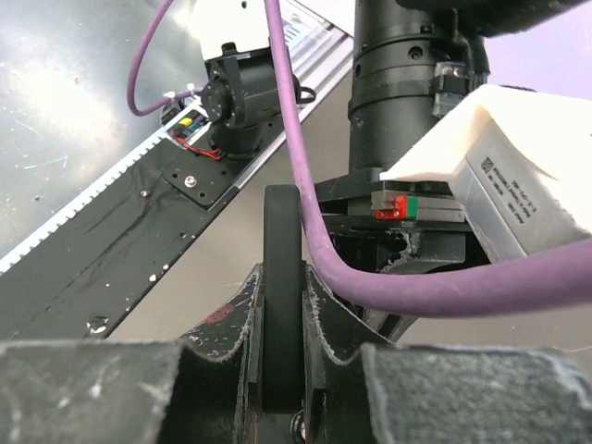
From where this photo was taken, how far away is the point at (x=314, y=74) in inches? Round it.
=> 22 inches
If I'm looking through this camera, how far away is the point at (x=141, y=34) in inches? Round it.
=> 20 inches
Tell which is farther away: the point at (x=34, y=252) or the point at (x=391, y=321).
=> The point at (x=34, y=252)
